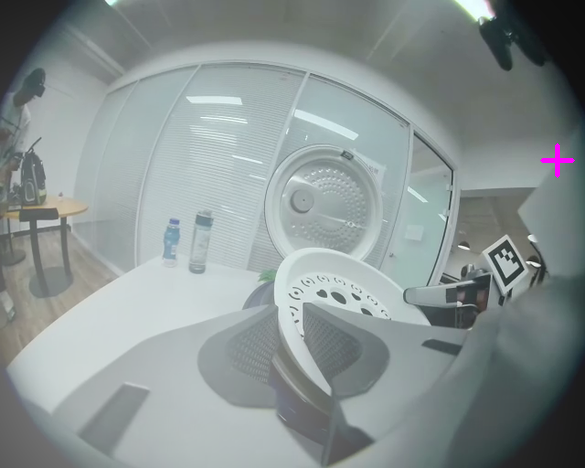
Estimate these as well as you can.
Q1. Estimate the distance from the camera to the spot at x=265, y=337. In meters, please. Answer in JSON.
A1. {"value_m": 0.078}

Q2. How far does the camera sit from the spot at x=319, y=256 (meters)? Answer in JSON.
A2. {"value_m": 0.172}

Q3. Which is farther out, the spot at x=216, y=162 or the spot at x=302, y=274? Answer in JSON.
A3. {"value": "spot at x=216, y=162"}

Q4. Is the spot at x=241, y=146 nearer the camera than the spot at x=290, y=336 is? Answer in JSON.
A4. {"value": false}

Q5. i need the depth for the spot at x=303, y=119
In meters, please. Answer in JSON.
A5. {"value_m": 0.822}

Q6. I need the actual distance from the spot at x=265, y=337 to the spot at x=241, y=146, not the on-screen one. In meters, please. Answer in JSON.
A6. {"value_m": 0.993}

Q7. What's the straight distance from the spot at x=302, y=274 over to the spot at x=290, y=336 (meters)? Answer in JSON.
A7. {"value_m": 0.076}

